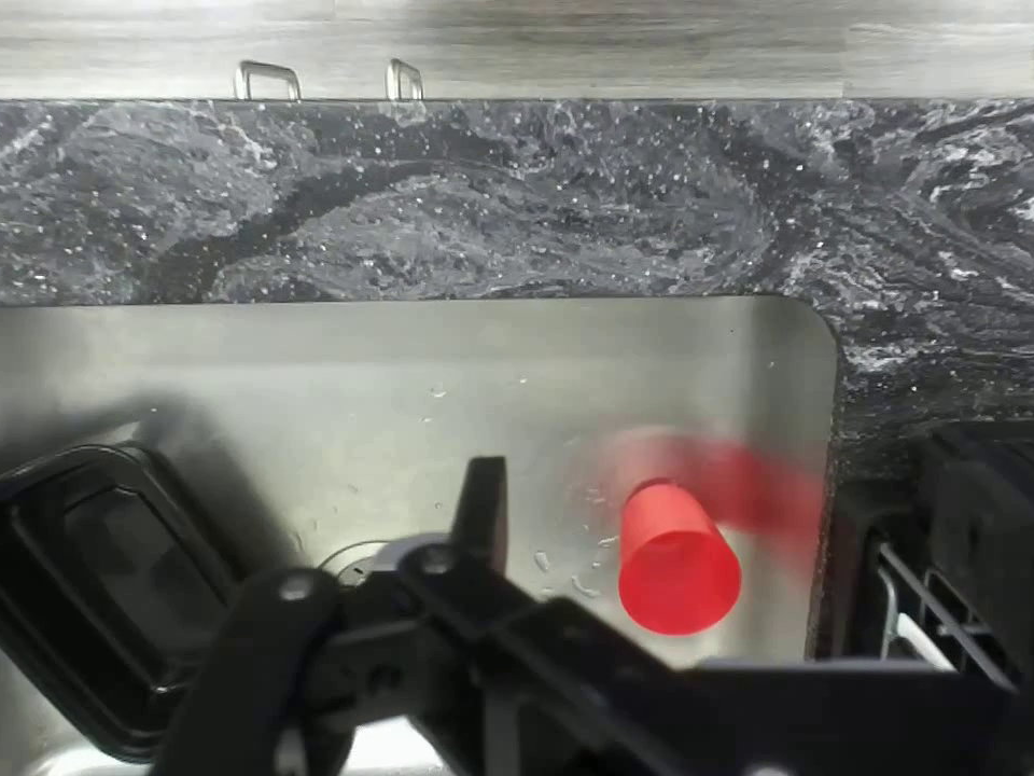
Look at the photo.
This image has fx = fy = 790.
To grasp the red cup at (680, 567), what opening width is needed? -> 7.2 centimetres
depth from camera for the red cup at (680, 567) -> 48.4 centimetres
